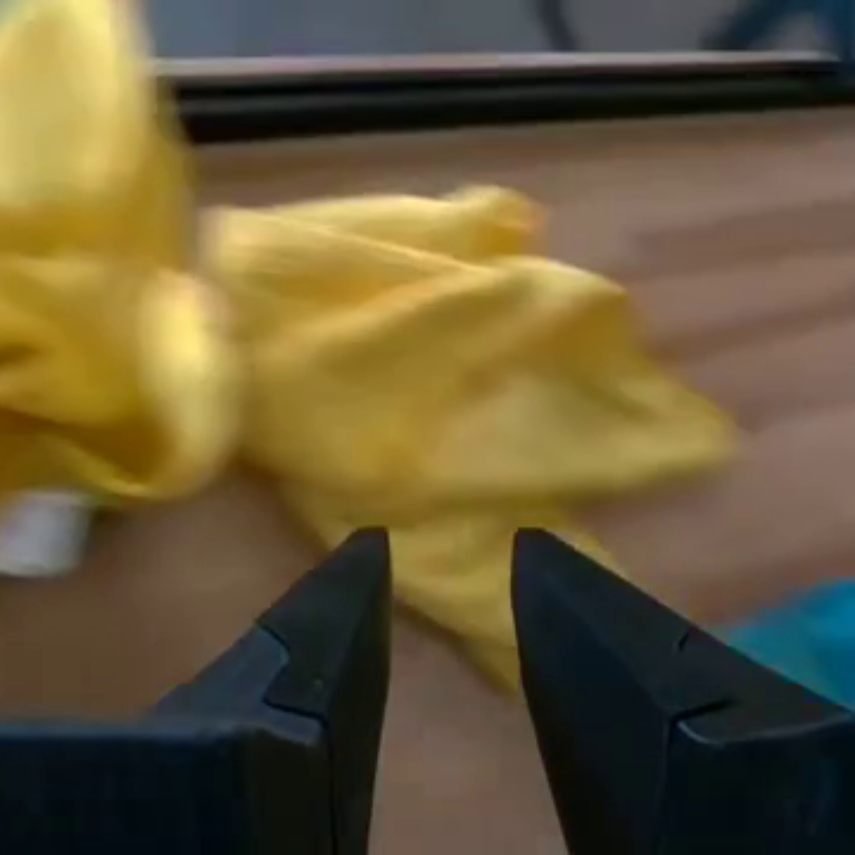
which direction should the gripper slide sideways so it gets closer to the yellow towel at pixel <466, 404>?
Right.
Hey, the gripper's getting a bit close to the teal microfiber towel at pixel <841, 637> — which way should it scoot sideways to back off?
Left.
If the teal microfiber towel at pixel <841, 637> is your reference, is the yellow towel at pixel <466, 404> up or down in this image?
Up.
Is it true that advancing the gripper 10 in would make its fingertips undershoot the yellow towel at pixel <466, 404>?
No.
